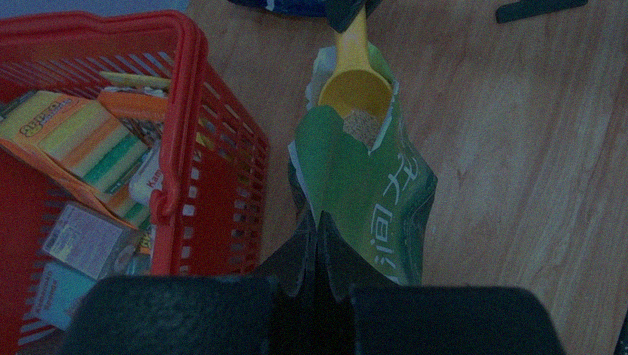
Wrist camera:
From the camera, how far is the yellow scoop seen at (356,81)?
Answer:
0.215 m
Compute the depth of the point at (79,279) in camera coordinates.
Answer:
0.382 m
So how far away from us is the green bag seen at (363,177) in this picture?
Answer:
0.182 m
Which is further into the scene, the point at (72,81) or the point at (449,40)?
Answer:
the point at (449,40)
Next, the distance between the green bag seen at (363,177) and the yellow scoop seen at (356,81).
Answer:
0.073 m
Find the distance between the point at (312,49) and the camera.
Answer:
0.476 m
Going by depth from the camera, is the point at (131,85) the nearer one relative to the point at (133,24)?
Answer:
no
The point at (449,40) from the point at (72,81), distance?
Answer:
0.461 m
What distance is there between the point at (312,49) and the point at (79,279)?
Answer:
0.431 m
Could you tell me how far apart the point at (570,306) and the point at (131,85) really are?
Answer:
0.528 m
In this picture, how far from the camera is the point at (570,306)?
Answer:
0.355 m
